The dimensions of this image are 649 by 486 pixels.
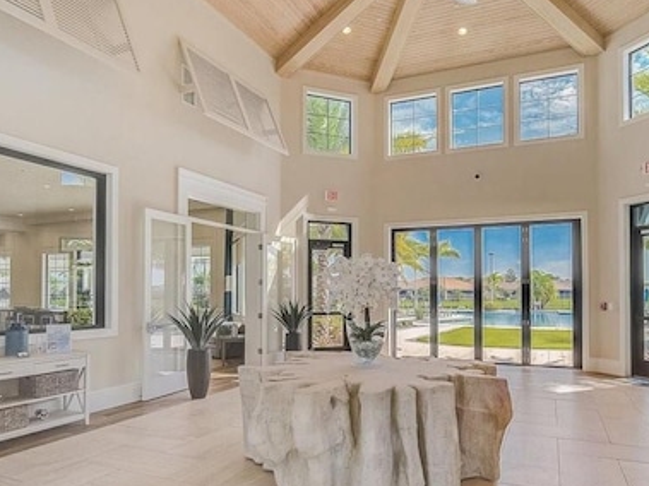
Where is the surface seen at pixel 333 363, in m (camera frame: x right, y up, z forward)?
(0.07, -0.92, 3.62)

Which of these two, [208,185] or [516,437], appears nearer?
[516,437]

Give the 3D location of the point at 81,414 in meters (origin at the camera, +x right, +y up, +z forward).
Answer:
(-2.22, -1.59, 4.48)

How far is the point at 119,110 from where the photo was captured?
552 centimetres

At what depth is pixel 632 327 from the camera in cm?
677

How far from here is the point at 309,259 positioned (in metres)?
8.71

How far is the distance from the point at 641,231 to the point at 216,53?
6523mm

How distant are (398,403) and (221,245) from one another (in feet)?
20.5

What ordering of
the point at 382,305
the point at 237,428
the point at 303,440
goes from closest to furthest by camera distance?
the point at 303,440, the point at 382,305, the point at 237,428

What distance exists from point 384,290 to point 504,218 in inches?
210

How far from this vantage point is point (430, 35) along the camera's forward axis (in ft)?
26.0

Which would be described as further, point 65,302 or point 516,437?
point 65,302

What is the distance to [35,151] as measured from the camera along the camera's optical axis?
15.3 feet

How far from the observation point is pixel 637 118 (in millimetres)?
6830

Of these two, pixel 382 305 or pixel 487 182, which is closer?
pixel 382 305

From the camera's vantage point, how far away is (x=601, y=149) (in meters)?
7.45

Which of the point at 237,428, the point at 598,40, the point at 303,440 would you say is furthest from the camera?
the point at 598,40

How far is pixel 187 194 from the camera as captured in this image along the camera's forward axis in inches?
253

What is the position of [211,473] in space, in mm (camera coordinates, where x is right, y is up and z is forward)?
(-758, -1558, 3207)

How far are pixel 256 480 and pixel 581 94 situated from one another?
7580 millimetres

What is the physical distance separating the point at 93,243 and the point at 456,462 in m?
4.30

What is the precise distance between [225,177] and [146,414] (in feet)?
11.7

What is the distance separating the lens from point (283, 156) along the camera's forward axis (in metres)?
8.65
